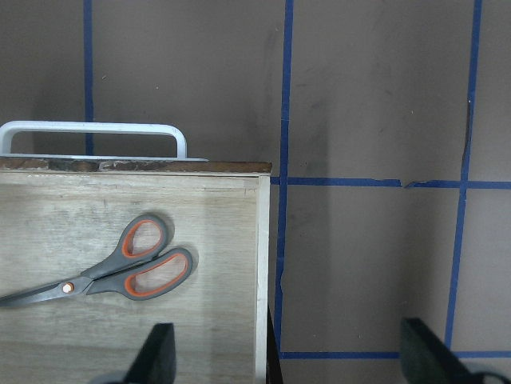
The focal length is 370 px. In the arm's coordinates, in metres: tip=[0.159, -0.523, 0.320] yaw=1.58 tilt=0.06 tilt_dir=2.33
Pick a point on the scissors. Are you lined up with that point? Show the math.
Scissors: at (114, 275)
Going straight down, the gripper lands at: (264, 248)
Error right in the image ≈ -0.142 m
Error up in the image ≈ -0.030 m
Image right, in the arm's axes = (cos(yaw), sin(yaw)) = (cos(1.58), sin(1.58)) = (-0.009, 1.000)
Image up, in the arm's axes = (-sin(yaw), cos(yaw)) = (-1.000, -0.009)
Move = error right * image right + error up * image up = -0.142 * (-0.009, 1.000) + (-0.030) * (-1.000, -0.009) = (0.031, -0.142) m
New position = tip + move = (0.159, -0.523) + (0.031, -0.142) = (0.190, -0.665) m
Length of the move = sqrt(0.031^2 + (-0.142)^2) = 0.145 m
Lined up (within 0.02 m)? 0.145 >= 0.02, so no
